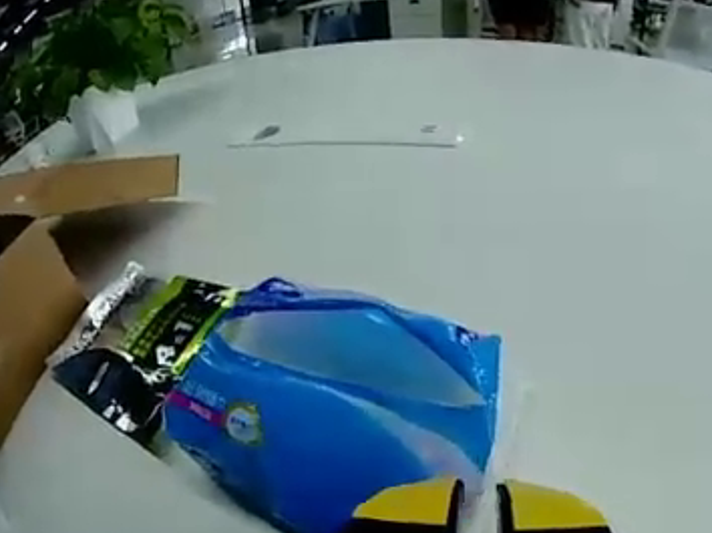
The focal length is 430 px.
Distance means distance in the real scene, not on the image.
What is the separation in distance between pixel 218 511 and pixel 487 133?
0.406m

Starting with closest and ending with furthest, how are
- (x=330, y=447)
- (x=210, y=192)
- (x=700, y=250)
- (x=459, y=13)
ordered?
(x=330, y=447)
(x=700, y=250)
(x=210, y=192)
(x=459, y=13)

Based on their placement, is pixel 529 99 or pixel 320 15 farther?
pixel 320 15

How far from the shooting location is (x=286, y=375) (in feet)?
0.483

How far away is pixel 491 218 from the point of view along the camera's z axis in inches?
11.68

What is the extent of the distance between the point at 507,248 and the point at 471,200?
0.067 m

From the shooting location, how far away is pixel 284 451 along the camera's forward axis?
0.138m

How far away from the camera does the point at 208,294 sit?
0.284 m

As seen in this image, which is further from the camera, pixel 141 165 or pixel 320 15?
pixel 320 15

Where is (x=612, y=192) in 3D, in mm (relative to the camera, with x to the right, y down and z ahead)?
(204, -64, 297)

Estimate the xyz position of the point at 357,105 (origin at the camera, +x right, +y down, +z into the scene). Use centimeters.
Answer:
(-0.8, -21.5, 54.8)

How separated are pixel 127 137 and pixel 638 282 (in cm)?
84.7

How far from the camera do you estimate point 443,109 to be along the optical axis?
0.487 meters

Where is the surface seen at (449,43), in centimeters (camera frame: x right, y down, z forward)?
(18.0, -50.4, 84.9)

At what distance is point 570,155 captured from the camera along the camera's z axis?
0.354m

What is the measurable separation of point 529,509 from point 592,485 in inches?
3.53

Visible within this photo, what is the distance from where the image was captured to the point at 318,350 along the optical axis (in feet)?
0.494

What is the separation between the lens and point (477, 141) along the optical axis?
1.312ft

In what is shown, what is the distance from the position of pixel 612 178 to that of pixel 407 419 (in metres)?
0.303

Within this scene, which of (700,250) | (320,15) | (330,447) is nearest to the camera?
(330,447)

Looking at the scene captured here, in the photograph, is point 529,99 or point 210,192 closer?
point 210,192

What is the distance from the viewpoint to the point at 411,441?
0.411 feet

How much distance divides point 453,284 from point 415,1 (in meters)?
3.211
